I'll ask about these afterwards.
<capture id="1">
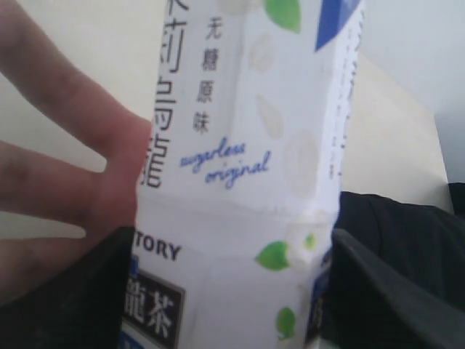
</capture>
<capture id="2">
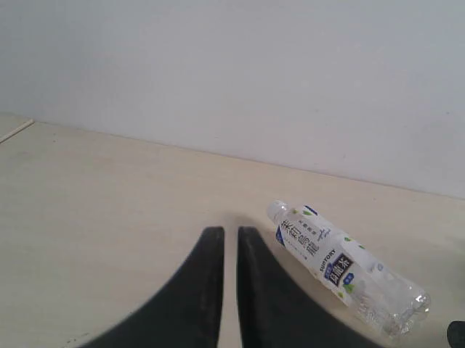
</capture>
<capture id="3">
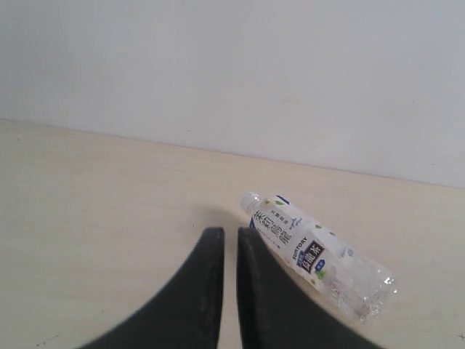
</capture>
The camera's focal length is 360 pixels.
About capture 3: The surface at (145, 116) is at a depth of 0.669 m.
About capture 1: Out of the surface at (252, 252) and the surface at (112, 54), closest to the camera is the surface at (252, 252).
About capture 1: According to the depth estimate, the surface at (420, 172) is 0.494 m from the camera.
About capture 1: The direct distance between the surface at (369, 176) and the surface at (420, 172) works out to 0.144 m.
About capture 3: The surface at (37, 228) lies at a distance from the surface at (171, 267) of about 0.166 m.
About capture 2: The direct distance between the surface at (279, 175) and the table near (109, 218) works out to 0.329 m.
